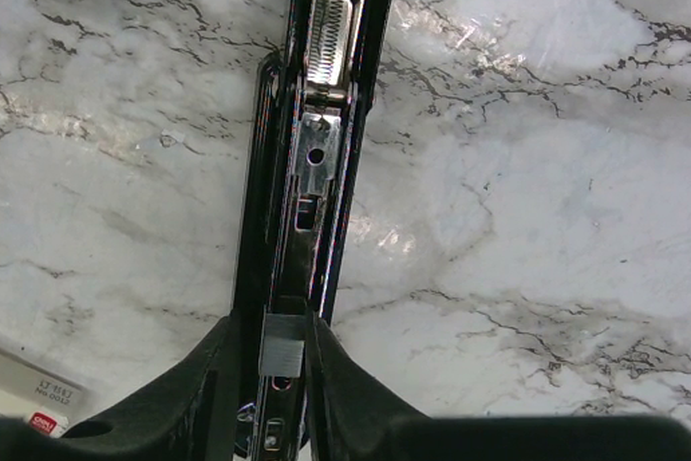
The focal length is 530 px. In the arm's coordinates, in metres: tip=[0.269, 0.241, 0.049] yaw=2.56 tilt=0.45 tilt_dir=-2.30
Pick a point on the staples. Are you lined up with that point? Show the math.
Staples: pixel (283, 343)
Spot straight below the gripper: (272, 321)
Offset right in the picture: about 0.003 m
Offset up in the picture: about -0.008 m
Picture right, in the arm's axes = (cos(yaw), sin(yaw)) = (cos(2.56), sin(2.56)) = (-0.836, 0.549)
Picture up, in the arm's axes = (-sin(yaw), cos(yaw)) = (-0.549, -0.836)
Move = offset right * picture right + offset up * picture up = 0.003 * (-0.836, 0.549) + (-0.008) * (-0.549, -0.836) = (0.002, 0.008) m
Goal = tip + move = (0.269, 0.241) + (0.002, 0.008) = (0.271, 0.249) m
Length of the move = sqrt(0.002^2 + 0.008^2) = 0.008 m
Lined up (within 0.02 m)? 0.008 < 0.02, so yes
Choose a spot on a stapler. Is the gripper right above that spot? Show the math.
Stapler: pixel (314, 176)
Spot straight below the gripper: (272, 321)
Offset right in the picture: about 0.012 m
Offset up in the picture: about 0.042 m
Picture right, in the arm's axes = (cos(yaw), sin(yaw)) = (cos(2.56), sin(2.56)) = (-0.836, 0.549)
Picture up, in the arm's axes = (-sin(yaw), cos(yaw)) = (-0.549, -0.836)
Move = offset right * picture right + offset up * picture up = 0.012 * (-0.836, 0.549) + 0.042 * (-0.549, -0.836) = (-0.033, -0.029) m
Goal = tip + move = (0.269, 0.241) + (-0.033, -0.029) = (0.236, 0.212) m
Length of the move = sqrt((-0.033)^2 + (-0.029)^2) = 0.044 m
Lined up (within 0.02 m)? 0.044 >= 0.02, so no
